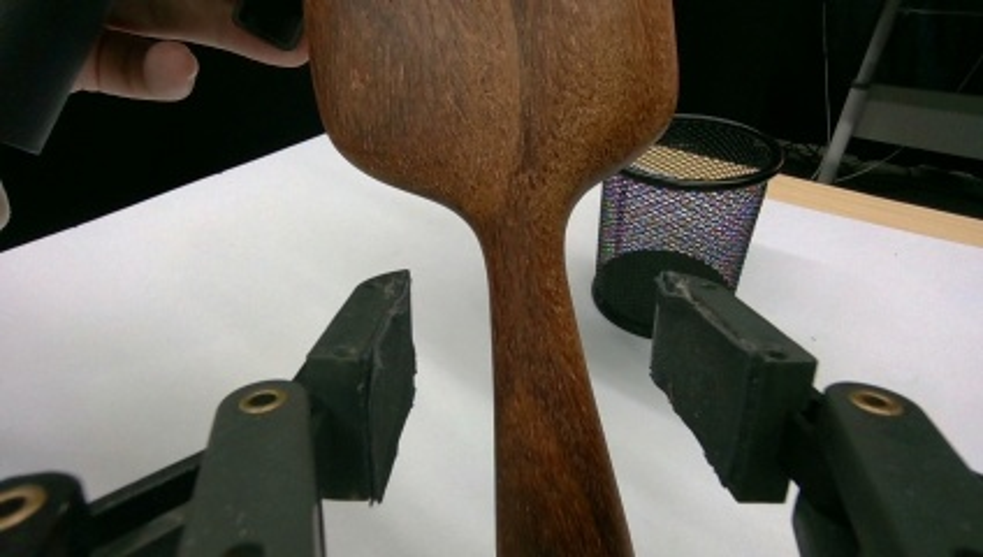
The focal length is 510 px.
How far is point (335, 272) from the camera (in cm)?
35.1
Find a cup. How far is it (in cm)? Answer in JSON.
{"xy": [680, 203], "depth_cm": 23.1}
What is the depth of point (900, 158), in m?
1.69
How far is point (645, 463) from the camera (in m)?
0.22
